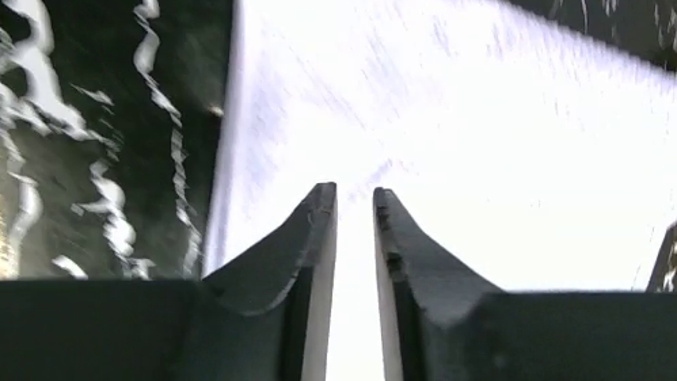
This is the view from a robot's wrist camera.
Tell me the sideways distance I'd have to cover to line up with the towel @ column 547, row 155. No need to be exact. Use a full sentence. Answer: The TCP must translate sideways to align with the towel @ column 547, row 155, by 9 cm to the right.
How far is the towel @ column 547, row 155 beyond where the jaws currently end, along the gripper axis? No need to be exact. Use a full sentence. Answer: The approach-axis offset between the TCP and the towel @ column 547, row 155 is 7 cm.
